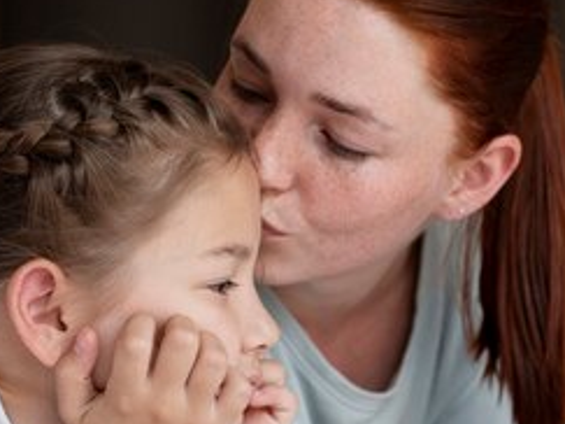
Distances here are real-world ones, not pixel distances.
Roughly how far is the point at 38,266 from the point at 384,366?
0.57 meters

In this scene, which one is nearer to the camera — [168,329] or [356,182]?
[168,329]

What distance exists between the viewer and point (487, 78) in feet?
4.87

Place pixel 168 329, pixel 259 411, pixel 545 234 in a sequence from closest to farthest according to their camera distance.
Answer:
1. pixel 168 329
2. pixel 259 411
3. pixel 545 234

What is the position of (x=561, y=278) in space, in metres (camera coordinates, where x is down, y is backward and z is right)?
(0.06, -1.62, 0.26)

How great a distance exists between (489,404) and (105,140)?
0.67 m

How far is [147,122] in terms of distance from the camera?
1221mm

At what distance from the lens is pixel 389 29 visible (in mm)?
1419

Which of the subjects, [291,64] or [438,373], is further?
[438,373]

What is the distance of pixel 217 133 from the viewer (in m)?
1.25

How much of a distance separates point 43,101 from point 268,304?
0.41m

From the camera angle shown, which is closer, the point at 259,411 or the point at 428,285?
the point at 259,411

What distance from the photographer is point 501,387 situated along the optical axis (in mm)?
1671

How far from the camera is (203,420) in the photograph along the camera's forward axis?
1103 mm

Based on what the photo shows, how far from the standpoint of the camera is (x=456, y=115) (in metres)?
1.47

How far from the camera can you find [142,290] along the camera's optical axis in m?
1.17

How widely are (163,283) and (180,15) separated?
3583mm

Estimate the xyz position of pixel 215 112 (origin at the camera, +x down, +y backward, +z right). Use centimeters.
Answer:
(-7, -127, -5)

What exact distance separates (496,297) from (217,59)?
10.3 ft

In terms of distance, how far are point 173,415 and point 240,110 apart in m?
0.42

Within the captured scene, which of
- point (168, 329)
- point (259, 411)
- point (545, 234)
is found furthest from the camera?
point (545, 234)

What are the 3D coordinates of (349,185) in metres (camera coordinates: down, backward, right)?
(-0.02, -1.42, 0.05)

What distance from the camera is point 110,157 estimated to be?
47.0 inches
